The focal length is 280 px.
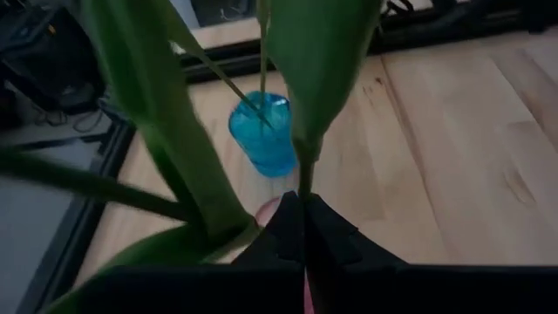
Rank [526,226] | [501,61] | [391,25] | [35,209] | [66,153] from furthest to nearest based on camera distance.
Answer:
1. [66,153]
2. [35,209]
3. [391,25]
4. [501,61]
5. [526,226]

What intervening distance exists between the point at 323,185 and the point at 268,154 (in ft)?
0.235

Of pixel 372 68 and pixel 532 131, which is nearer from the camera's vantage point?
pixel 532 131

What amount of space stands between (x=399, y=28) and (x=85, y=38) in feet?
7.336

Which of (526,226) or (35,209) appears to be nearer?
(526,226)

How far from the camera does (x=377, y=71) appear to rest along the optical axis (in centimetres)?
40.7

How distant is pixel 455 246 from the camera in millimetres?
254

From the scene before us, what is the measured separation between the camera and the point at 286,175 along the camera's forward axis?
33.5 centimetres

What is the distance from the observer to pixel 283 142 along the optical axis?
29.7cm

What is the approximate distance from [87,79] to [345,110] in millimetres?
2101

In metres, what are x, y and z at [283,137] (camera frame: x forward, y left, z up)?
(0.293, -0.003, 0.023)

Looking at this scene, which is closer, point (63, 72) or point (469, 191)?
point (469, 191)

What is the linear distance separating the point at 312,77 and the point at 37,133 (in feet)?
8.110

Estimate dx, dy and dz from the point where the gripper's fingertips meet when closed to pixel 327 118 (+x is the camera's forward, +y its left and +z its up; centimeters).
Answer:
(-2.0, -0.5, 3.2)

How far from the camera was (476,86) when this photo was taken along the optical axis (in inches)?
13.98

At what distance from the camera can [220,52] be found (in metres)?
0.483

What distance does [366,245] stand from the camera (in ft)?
0.217

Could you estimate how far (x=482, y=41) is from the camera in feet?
1.310

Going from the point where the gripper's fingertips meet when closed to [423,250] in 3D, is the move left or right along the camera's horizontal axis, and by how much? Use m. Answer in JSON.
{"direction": "right", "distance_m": 0.121}

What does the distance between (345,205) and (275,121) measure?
115 millimetres

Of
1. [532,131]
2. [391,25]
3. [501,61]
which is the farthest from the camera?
[391,25]

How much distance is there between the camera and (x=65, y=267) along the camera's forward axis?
1.005 feet

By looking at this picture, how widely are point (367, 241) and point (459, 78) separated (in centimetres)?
38.9

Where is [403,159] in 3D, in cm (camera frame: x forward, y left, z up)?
(31.7, -13.8, 0.0)

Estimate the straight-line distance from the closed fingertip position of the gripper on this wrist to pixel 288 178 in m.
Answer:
0.223

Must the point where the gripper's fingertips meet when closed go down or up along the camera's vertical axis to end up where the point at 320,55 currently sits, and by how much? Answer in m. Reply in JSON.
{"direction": "up", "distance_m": 0.048}

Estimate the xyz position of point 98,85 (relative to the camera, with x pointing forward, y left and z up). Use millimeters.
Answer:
(1975, 1284, 524)
